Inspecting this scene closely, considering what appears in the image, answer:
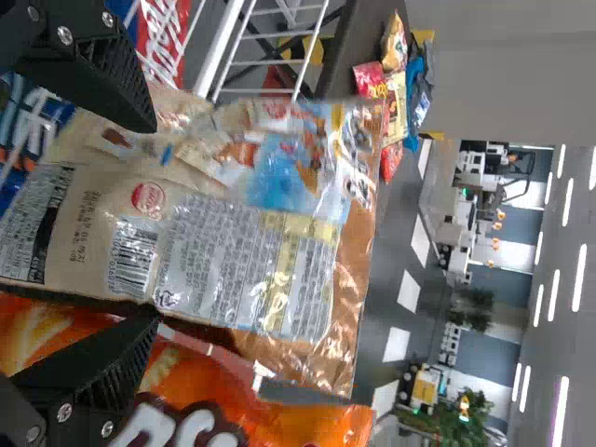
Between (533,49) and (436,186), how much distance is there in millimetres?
4720

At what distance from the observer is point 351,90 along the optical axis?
1017 mm

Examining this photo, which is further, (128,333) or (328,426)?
(328,426)

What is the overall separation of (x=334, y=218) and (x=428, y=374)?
7.282 meters

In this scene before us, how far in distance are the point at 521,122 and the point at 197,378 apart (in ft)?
6.854

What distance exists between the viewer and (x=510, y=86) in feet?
5.368

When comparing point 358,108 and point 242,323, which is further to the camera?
point 358,108

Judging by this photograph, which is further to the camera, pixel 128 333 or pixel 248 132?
pixel 248 132

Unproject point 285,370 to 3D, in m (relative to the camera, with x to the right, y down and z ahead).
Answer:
(-0.008, 0.071, 0.174)

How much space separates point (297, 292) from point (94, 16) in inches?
5.22

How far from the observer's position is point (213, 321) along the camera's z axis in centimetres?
16.6

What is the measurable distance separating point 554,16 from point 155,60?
160.4 cm

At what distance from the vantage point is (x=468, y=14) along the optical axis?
1.445 meters

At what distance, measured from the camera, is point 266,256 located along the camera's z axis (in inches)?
7.03

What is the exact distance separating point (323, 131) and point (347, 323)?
0.352 feet

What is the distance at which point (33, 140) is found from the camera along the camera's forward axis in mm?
256

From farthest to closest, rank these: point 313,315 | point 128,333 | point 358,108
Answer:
point 358,108, point 313,315, point 128,333

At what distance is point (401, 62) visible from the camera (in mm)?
1167

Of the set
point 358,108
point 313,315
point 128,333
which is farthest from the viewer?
point 358,108

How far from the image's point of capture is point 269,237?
0.596ft

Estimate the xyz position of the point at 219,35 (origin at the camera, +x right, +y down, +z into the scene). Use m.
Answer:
(-0.073, -0.165, 0.323)

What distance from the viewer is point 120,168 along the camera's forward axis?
0.178 metres

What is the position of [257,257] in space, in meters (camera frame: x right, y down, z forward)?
(-0.022, 0.017, 0.178)
